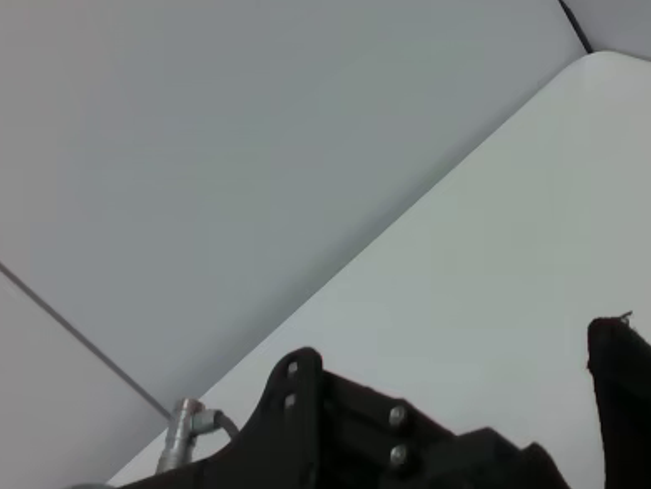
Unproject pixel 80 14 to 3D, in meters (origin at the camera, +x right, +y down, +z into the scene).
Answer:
(-0.145, -0.137, 0.608)

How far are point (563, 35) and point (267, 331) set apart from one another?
1.008 ft

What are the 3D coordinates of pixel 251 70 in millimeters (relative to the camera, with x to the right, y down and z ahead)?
(-48, -113, 658)

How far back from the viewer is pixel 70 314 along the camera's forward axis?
26.38 inches

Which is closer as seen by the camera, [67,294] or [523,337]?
[523,337]

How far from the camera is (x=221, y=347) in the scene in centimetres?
71.7

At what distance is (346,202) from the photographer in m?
0.72

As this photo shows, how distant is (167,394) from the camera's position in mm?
715

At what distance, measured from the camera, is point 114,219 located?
0.66 metres

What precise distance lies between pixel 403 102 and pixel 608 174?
0.540 feet

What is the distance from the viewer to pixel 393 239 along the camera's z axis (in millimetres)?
692

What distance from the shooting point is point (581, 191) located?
0.61 meters

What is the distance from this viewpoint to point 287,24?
0.66m

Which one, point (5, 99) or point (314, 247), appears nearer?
point (5, 99)

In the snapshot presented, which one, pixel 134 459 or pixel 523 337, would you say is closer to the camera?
pixel 523 337

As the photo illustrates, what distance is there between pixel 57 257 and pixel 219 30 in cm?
17.6

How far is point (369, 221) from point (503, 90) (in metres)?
0.14

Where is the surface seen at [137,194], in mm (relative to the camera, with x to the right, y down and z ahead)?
(-120, -32, 658)

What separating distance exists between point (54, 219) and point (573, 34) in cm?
39.3

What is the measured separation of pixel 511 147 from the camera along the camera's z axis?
2.264 ft

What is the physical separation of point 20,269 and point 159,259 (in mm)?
85
